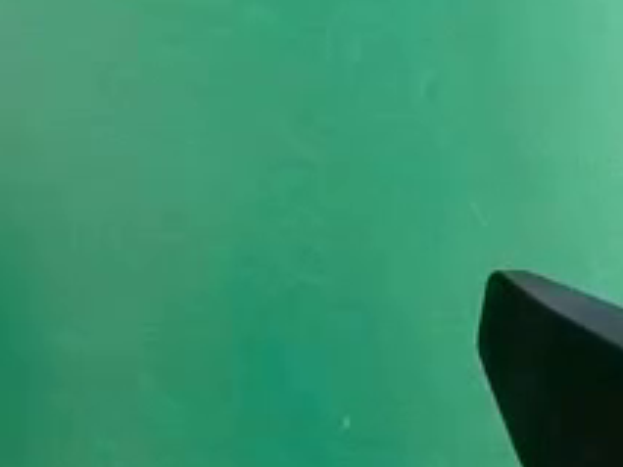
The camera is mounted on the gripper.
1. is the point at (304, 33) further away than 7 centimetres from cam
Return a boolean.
true
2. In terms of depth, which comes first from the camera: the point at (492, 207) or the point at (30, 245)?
the point at (30, 245)
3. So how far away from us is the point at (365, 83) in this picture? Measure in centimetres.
15.9 centimetres
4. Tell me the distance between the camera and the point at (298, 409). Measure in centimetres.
15.2 centimetres
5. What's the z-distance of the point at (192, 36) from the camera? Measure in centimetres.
14.9 centimetres
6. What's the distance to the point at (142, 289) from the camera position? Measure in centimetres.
14.4 centimetres
